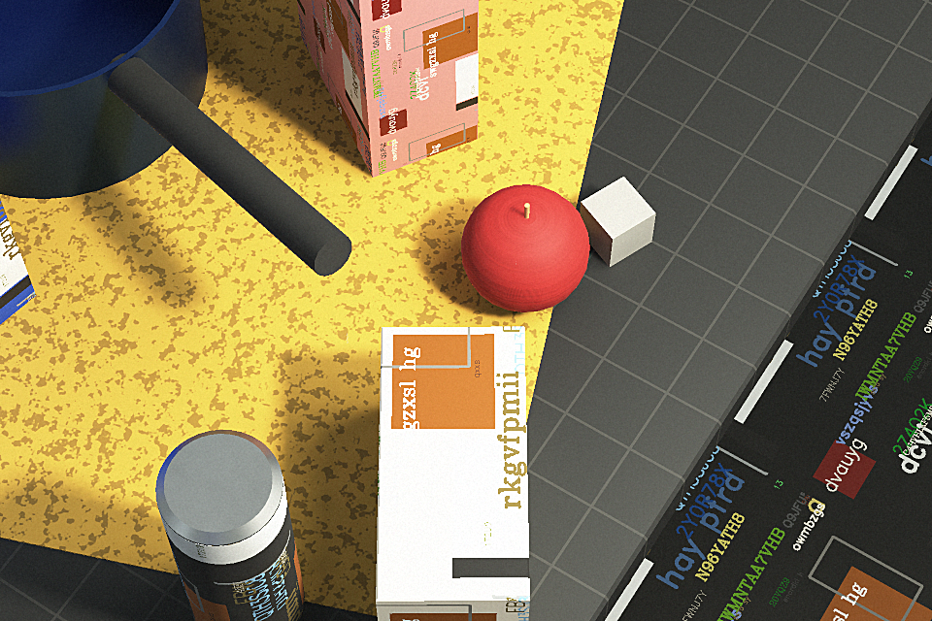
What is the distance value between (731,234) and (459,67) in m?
0.168

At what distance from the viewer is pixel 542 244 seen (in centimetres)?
98.5

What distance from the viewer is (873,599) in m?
1.954

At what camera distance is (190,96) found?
1.076m

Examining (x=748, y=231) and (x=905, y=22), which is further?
(x=905, y=22)

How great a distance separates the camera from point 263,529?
83.2cm

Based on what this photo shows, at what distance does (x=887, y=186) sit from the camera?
7.194ft

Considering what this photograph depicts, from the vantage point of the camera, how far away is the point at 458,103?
3.438 feet

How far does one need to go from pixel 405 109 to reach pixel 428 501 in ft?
0.768

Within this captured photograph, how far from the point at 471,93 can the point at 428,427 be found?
0.704 ft

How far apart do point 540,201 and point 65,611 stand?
0.991 ft

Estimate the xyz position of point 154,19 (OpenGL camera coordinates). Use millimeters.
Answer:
(-173, 161, -1120)

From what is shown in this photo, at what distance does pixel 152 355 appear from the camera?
3.342ft

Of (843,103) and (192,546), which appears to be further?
(843,103)

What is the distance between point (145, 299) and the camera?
1.035 m

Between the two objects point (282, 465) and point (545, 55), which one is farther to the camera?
point (545, 55)

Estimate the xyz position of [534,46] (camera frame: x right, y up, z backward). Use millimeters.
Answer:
(38, 146, -1116)
